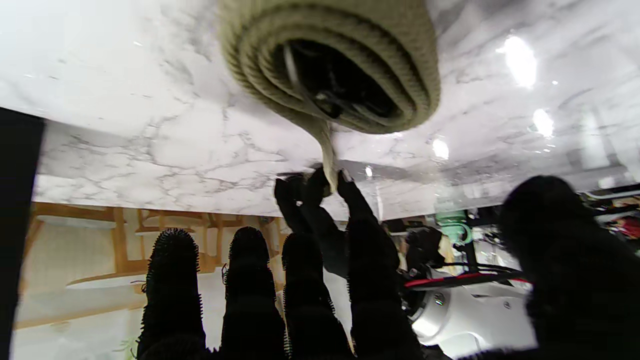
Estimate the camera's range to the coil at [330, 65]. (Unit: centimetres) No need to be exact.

12 cm

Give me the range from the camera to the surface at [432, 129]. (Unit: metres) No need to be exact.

0.23 m

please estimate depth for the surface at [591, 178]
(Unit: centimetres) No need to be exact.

51 cm

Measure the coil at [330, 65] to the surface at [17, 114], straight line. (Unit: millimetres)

192 mm

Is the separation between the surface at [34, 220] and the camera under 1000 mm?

Yes

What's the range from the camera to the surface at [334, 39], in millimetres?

107 mm

